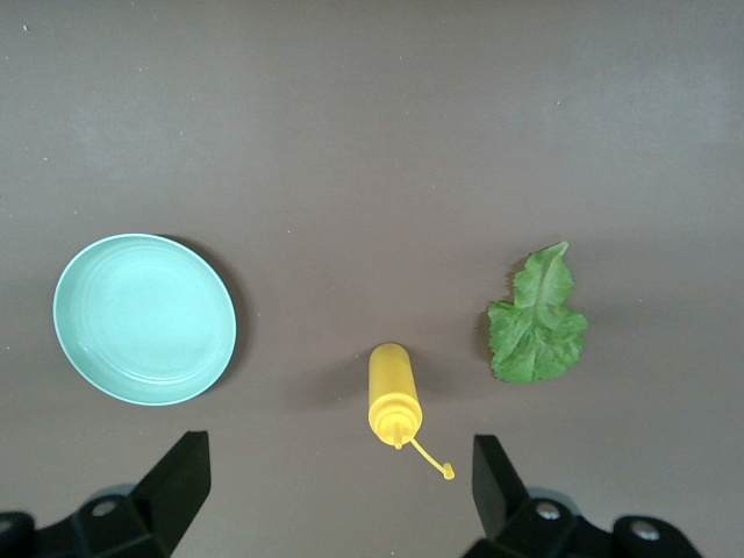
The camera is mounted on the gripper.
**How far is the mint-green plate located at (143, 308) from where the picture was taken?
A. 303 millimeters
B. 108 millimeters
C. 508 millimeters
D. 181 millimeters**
C

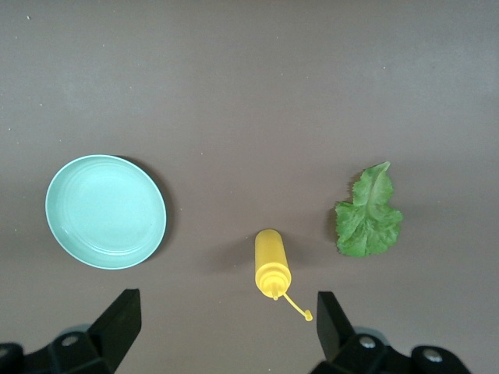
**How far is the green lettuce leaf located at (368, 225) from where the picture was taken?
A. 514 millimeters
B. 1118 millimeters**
A

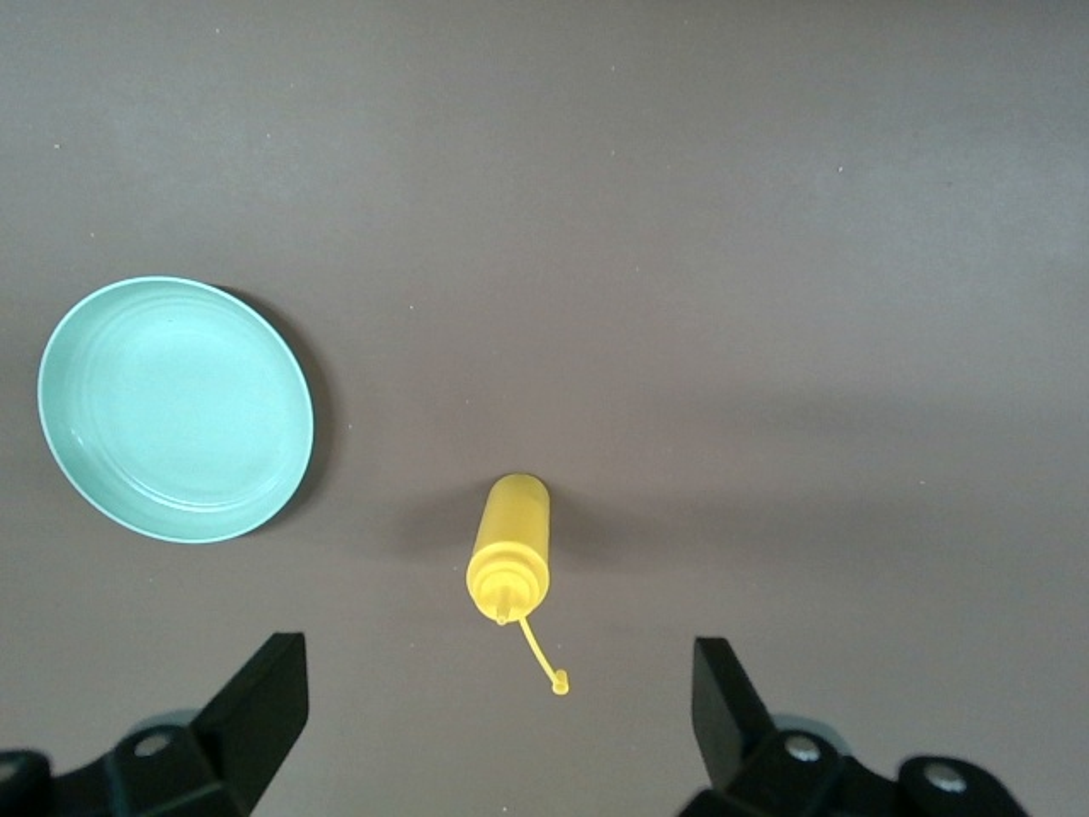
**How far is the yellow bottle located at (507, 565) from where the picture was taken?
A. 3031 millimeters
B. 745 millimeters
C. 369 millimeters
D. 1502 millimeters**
C

